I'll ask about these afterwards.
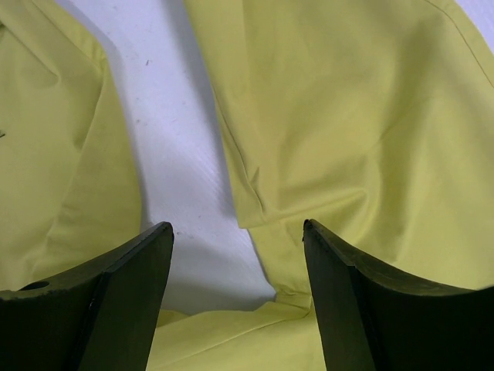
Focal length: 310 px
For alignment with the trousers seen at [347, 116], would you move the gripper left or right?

Right

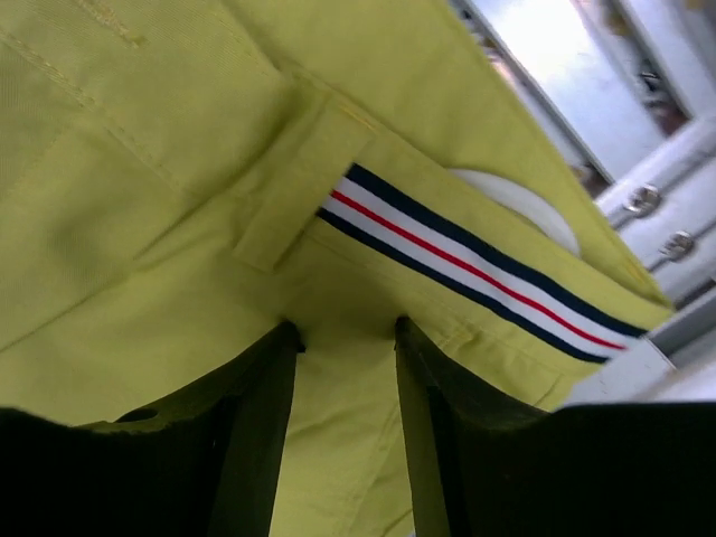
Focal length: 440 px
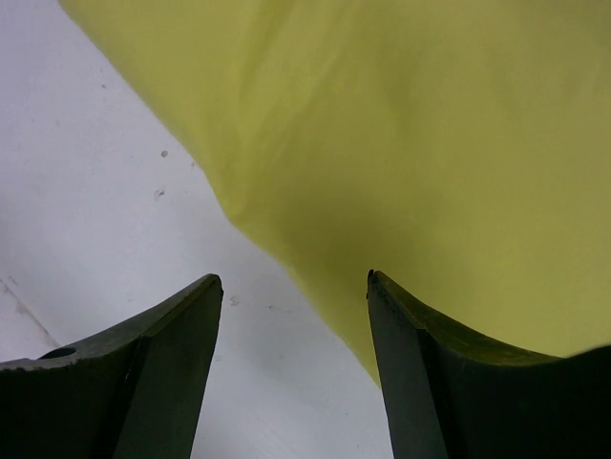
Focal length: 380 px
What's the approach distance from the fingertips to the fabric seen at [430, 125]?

About 2.7 inches

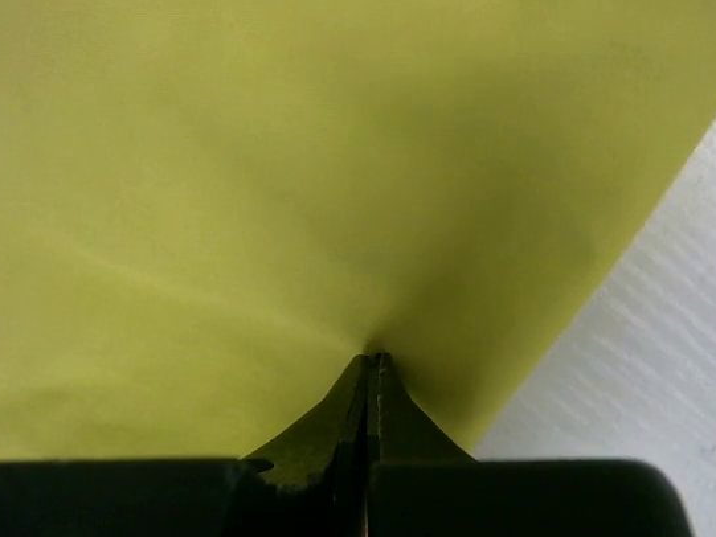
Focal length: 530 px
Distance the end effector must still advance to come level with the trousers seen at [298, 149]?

About 1.2 inches

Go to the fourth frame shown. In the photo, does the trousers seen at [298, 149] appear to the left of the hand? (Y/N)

Y

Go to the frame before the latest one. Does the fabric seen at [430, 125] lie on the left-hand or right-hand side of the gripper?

Right

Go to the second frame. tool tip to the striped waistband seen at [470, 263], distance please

About 1.8 inches

